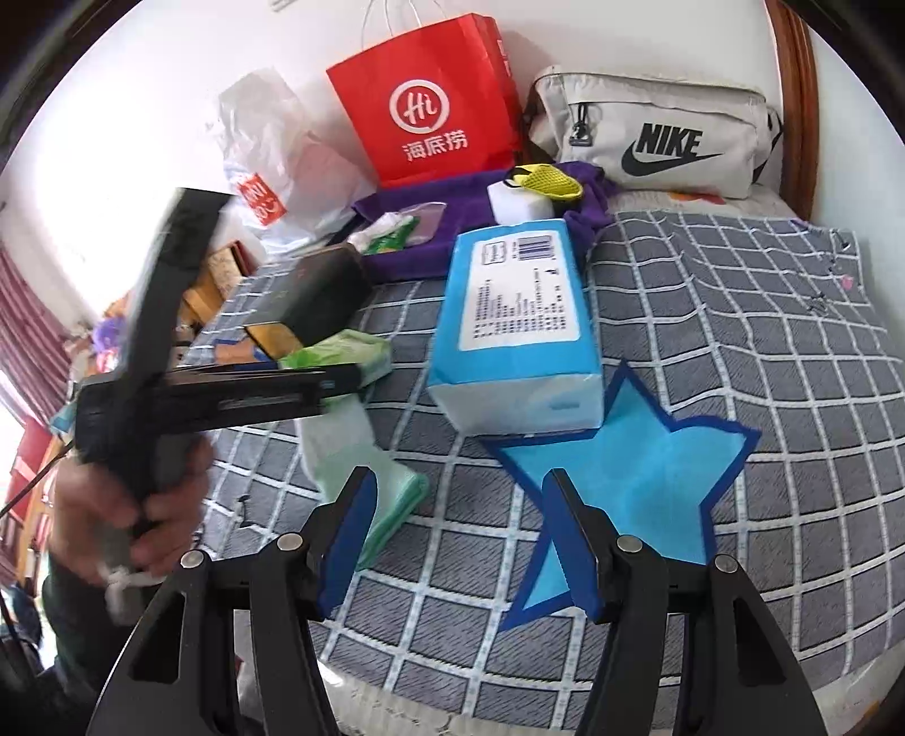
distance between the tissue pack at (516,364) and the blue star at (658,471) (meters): 0.096
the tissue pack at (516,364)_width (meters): 0.085
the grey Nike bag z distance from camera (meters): 0.290
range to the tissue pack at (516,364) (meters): 0.168
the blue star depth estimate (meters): 0.160
